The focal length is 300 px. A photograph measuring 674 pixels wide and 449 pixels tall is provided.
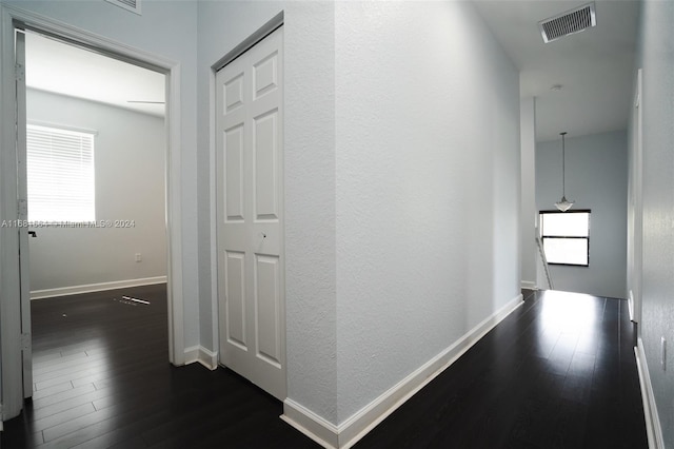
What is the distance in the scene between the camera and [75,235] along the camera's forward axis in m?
4.72

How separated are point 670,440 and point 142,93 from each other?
20.2ft

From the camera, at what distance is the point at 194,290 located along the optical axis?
236 cm

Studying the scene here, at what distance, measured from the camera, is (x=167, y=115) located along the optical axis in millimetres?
2273

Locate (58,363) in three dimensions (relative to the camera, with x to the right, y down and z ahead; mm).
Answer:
(-2150, 1069, 2316)

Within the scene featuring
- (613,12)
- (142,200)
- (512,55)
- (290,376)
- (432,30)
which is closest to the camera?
(290,376)

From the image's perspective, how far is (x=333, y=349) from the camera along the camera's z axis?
4.65 ft

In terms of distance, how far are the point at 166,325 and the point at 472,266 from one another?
10.3 ft

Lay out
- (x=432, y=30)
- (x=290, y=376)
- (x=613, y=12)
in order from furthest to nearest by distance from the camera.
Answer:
(x=613, y=12) → (x=432, y=30) → (x=290, y=376)

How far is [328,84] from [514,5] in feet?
8.23

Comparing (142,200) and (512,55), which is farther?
(142,200)

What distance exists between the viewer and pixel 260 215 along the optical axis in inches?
73.8

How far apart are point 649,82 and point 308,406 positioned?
114 inches

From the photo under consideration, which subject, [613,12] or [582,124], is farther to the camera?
[582,124]

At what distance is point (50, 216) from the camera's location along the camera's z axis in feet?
14.8

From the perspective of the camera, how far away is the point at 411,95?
191 cm

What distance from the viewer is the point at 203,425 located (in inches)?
62.0

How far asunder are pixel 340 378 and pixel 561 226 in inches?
340

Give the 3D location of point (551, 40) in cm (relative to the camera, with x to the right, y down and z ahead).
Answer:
(228, -196, 320)

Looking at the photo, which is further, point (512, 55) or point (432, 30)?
point (512, 55)

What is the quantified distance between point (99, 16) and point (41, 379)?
8.08 feet

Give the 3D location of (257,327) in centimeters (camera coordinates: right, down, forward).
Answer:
(-50, 65, 190)

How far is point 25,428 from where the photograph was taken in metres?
1.58
